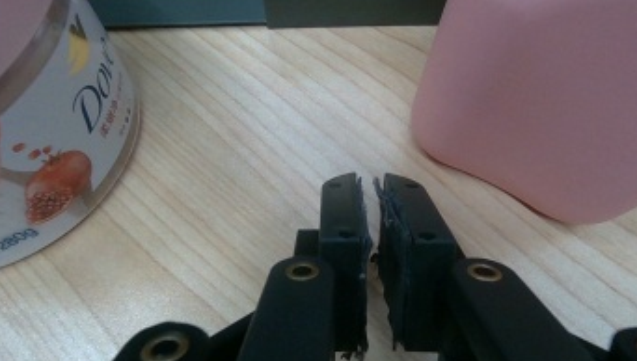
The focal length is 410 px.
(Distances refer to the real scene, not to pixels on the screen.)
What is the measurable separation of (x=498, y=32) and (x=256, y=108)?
0.083 m

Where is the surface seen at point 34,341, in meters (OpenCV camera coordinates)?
(-0.074, 0.042, 0.106)

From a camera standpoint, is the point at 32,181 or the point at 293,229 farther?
the point at 293,229

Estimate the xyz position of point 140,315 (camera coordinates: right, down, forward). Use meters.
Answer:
(-0.048, 0.036, 0.109)

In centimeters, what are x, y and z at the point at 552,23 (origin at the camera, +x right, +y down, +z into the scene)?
(4.1, -2.8, 7.1)

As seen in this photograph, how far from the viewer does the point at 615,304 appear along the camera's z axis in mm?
110

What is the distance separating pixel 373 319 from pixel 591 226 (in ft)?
0.246

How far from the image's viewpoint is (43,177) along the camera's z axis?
0.098 metres

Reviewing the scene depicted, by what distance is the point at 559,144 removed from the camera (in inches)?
3.68

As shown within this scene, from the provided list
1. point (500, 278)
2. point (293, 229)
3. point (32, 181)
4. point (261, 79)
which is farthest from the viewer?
point (261, 79)

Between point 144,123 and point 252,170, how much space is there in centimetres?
4.1

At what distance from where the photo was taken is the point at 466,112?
10.0 cm

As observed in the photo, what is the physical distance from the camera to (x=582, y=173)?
3.83 inches

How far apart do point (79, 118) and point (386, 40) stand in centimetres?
10.7

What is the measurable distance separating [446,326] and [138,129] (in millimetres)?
112

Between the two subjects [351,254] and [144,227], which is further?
[144,227]

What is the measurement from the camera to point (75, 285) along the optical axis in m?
0.112

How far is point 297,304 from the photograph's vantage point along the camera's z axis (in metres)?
0.062

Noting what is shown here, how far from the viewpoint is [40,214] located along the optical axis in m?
0.104

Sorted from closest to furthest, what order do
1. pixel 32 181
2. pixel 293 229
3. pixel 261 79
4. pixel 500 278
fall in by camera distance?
pixel 500 278 → pixel 32 181 → pixel 293 229 → pixel 261 79

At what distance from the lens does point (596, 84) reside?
76mm

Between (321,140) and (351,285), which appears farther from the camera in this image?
(321,140)

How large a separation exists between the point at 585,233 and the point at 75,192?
146 mm
